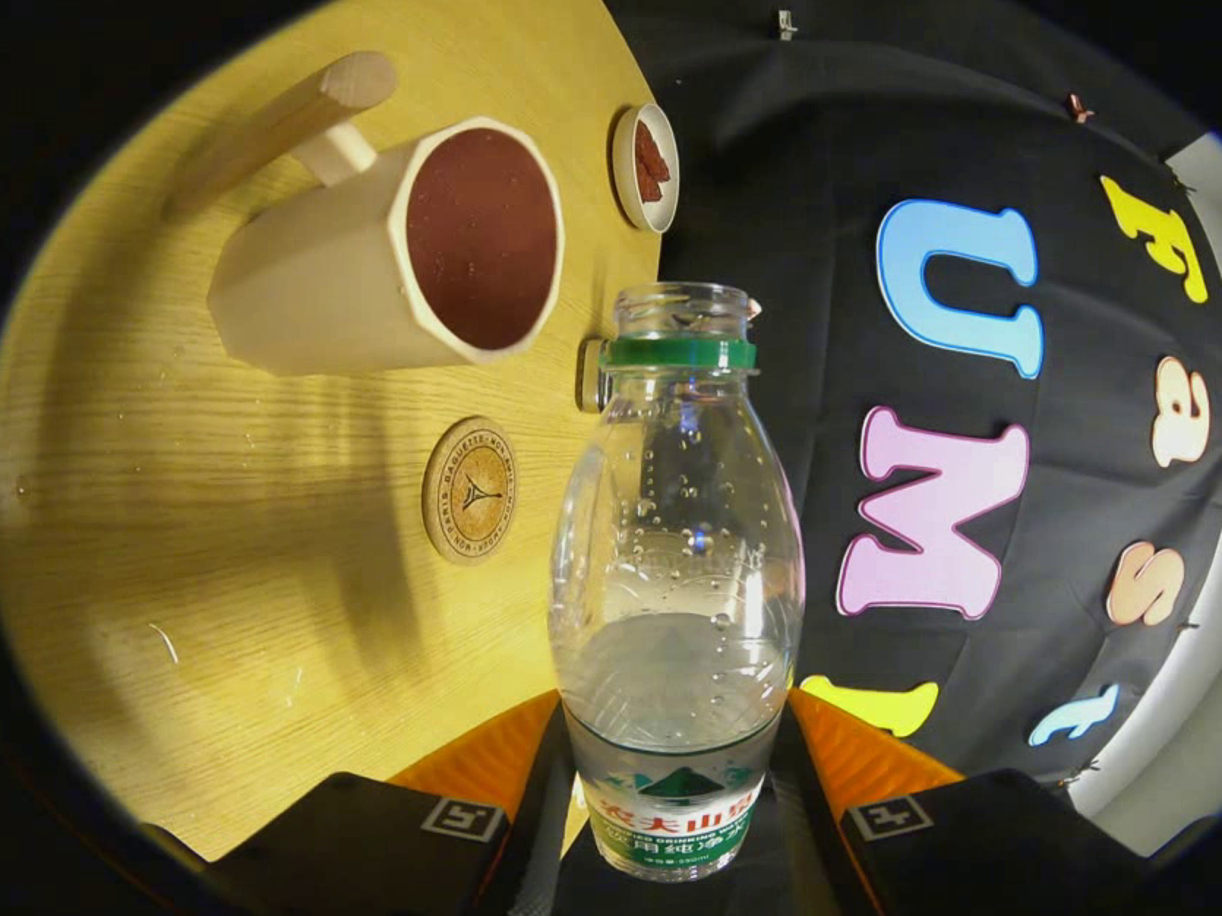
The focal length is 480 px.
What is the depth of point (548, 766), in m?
0.094
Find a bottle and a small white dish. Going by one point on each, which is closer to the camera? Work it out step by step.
Bottle: at (675, 593), depth ≈ 9.1 cm
Small white dish: at (649, 215), depth ≈ 51.5 cm
Compare the depths: 9.1 < 51.5
Answer: bottle
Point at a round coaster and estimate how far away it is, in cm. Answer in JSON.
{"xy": [467, 498], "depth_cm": 26.5}
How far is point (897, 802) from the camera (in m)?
0.067
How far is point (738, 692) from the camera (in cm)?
9.5
